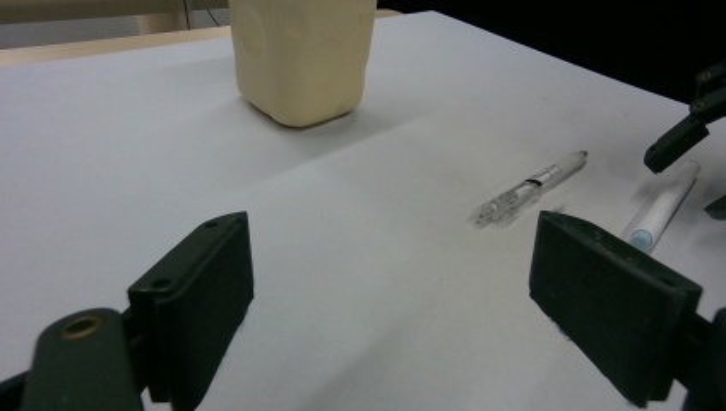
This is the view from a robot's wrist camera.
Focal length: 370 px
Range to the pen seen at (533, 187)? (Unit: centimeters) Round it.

25 centimeters

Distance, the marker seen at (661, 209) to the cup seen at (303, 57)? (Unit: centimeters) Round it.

27 centimeters

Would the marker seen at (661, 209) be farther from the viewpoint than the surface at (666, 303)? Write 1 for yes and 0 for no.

1

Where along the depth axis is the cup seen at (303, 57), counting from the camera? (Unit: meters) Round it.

0.24 meters

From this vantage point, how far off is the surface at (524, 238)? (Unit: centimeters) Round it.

23 centimeters

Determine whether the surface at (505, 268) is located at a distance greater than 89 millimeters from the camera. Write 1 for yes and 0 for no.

1

